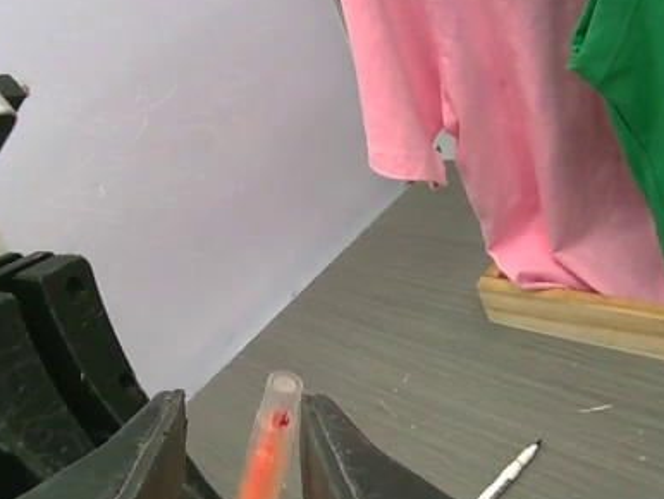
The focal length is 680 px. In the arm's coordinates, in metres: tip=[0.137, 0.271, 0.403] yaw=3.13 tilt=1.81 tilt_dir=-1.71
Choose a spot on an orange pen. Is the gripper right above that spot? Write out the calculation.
Orange pen: pixel (277, 420)
Where the gripper would land: (267, 444)
Offset right in the picture ≈ 0.004 m
Offset up in the picture ≈ 0.004 m
Picture right, in the arm's axes = (cos(yaw), sin(yaw)) = (cos(3.13), sin(3.13)) = (-1.000, 0.012)
Picture up, in the arm's axes = (-sin(yaw), cos(yaw)) = (-0.012, -1.000)
Move = offset right · picture right + offset up · picture up = 0.004 · (-1.000, 0.012) + 0.004 · (-0.012, -1.000) = (-0.004, -0.004) m
Goal = tip + move = (0.137, 0.271) + (-0.004, -0.004) = (0.133, 0.267) m
Distance to move = √((-0.004)² + (-0.004)²) = 0.006 m
Lined up (within 0.02 m)? 0.006 < 0.02, so yes
